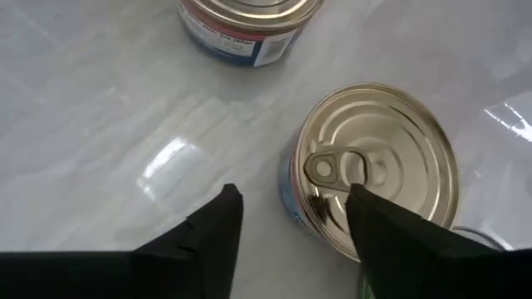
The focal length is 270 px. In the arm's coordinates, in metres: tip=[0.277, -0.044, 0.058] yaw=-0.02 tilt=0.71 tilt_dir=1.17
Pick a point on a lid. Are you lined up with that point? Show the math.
Lid: pixel (374, 142)
Going straight down, the gripper lands at: (293, 199)
Offset right in the picture ≈ 0.038 m
Offset up in the picture ≈ 0.027 m
Picture right, in the arm's axes = (cos(yaw), sin(yaw)) = (cos(-0.02), sin(-0.02)) = (1.000, -0.020)
Picture up, in the arm's axes = (-sin(yaw), cos(yaw)) = (0.020, 1.000)
Move = offset right * picture right + offset up * picture up = 0.038 * (1.000, -0.020) + 0.027 * (0.020, 1.000) = (0.039, 0.026) m
New position = tip + move = (0.277, -0.044) + (0.039, 0.026) = (0.316, -0.018) m
Length of the move = sqrt(0.039^2 + 0.026^2) = 0.047 m
Lined up (within 0.02 m)? 0.047 >= 0.02, so no
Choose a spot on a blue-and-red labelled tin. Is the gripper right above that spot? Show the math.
Blue-and-red labelled tin: pixel (253, 48)
Going straight down, the gripper lands at: (293, 199)
Offset right in the picture ≈ -0.014 m
Offset up in the picture ≈ 0.083 m
Picture right, in the arm's axes = (cos(yaw), sin(yaw)) = (cos(-0.02), sin(-0.02)) = (1.000, -0.020)
Picture up, in the arm's axes = (-sin(yaw), cos(yaw)) = (0.020, 1.000)
Move = offset right * picture right + offset up * picture up = -0.014 * (1.000, -0.020) + 0.083 * (0.020, 1.000) = (-0.012, 0.083) m
New position = tip + move = (0.277, -0.044) + (-0.012, 0.083) = (0.265, 0.039) m
Length of the move = sqrt((-0.012)^2 + 0.083^2) = 0.084 m
Lined up (within 0.02 m)? 0.084 >= 0.02, so no
